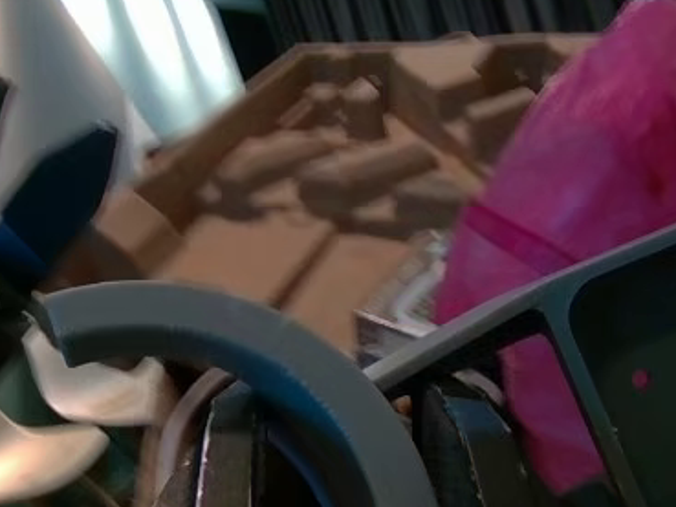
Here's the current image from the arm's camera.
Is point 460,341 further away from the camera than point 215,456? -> yes
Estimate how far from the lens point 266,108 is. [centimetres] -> 65.3cm
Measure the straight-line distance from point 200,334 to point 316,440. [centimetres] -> 1.8cm
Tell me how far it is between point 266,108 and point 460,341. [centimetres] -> 57.1cm
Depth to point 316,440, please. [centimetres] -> 8.6cm
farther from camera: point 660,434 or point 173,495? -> point 660,434
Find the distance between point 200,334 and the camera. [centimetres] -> 8.7cm
